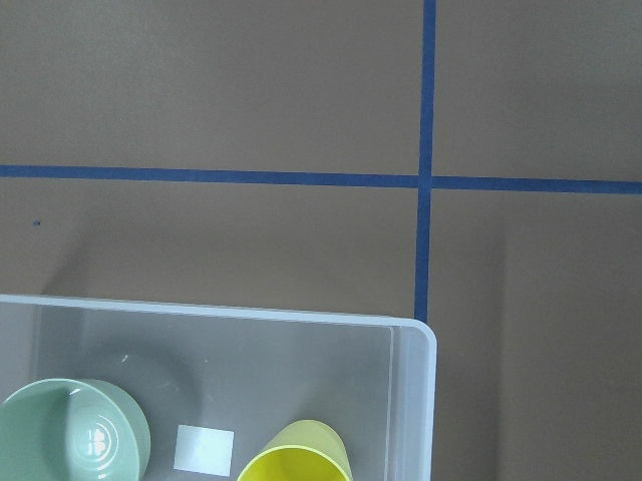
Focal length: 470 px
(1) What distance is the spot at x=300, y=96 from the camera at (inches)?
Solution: 14.8 inches or so.
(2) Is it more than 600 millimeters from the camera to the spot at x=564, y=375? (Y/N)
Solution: N
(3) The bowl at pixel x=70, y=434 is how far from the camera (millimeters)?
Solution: Its depth is about 369 millimeters.
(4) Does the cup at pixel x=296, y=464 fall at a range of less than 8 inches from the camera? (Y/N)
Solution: N
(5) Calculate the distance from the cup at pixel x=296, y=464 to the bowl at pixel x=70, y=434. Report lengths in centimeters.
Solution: They're about 18.2 centimeters apart.
